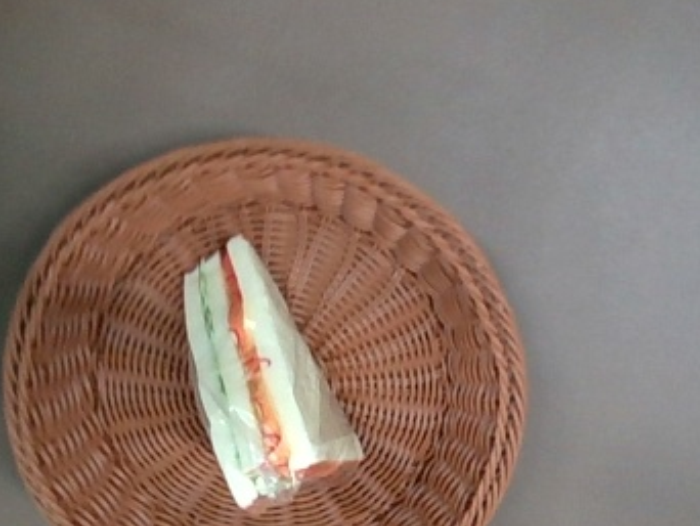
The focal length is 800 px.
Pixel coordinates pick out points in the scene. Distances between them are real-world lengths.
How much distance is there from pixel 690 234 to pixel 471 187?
0.137 meters

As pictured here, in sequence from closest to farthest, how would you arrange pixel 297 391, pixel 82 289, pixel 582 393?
pixel 297 391, pixel 82 289, pixel 582 393

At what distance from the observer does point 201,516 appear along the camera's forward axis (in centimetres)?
49.7

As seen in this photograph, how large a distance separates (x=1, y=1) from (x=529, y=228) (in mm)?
335

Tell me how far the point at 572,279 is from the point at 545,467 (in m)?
0.124

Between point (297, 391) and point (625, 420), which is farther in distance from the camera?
point (625, 420)

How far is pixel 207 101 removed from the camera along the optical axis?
474 millimetres

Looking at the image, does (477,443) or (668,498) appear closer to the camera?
(477,443)

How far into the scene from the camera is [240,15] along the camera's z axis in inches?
18.39

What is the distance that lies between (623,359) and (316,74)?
25.6 cm

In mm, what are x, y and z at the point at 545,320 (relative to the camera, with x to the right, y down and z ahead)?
(121, 36, 491)

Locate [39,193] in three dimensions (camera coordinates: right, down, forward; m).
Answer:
(-0.187, -0.041, 0.481)

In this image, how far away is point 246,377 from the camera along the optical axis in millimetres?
401

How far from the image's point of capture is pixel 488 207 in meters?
0.482

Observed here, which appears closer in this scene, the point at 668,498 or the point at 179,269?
the point at 179,269

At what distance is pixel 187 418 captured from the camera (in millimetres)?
488

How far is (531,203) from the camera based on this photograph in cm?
48.1

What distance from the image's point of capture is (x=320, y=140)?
476mm

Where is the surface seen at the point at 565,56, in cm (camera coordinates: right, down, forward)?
(12.5, -11.9, 46.9)

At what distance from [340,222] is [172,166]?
0.341 feet

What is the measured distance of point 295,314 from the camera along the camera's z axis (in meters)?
0.472

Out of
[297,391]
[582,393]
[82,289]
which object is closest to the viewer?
[297,391]

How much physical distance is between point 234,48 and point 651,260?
0.280m
